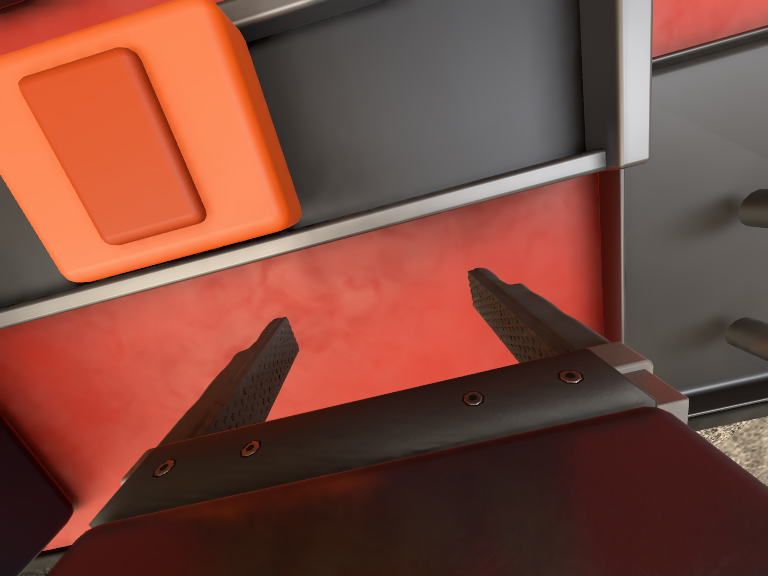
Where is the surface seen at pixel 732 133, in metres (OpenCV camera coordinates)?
(0.243, -0.108, 0.212)

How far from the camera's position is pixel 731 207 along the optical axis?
0.748 feet

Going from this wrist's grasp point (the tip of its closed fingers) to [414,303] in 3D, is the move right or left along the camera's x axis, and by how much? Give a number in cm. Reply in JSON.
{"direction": "right", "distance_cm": 2.7}

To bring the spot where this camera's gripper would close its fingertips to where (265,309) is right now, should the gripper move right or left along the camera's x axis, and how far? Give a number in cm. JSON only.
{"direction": "left", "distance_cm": 9.5}

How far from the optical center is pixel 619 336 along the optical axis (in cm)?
23.9

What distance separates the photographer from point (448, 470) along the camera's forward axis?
0.050 metres

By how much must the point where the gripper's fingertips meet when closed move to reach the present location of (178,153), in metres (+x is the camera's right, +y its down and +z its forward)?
(-0.086, -0.072, -0.055)

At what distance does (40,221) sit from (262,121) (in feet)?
0.367

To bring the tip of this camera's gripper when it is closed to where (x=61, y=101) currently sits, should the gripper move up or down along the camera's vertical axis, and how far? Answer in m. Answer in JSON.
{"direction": "up", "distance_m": 0.088}

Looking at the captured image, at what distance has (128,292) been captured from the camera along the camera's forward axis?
195mm

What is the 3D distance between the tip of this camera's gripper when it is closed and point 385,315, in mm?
69

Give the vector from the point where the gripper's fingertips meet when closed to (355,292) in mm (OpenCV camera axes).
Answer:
(-21, -11, 62)

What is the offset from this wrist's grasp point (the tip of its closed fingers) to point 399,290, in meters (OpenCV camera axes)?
(0.015, -0.012, 0.062)

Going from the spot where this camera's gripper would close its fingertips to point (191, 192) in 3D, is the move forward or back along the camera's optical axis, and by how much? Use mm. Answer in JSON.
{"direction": "back", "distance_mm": 51}

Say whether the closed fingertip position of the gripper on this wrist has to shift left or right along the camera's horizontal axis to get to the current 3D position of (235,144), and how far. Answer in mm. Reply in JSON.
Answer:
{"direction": "left", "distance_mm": 62}

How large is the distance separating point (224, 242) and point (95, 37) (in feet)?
0.291

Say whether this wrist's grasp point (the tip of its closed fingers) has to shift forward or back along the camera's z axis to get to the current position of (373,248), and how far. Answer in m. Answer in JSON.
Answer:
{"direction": "forward", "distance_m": 0.051}

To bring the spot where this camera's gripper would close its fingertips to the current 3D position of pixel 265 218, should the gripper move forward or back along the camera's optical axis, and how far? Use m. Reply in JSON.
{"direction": "back", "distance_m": 0.043}

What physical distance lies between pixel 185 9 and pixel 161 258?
104mm

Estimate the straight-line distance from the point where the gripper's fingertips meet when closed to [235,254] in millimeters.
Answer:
97
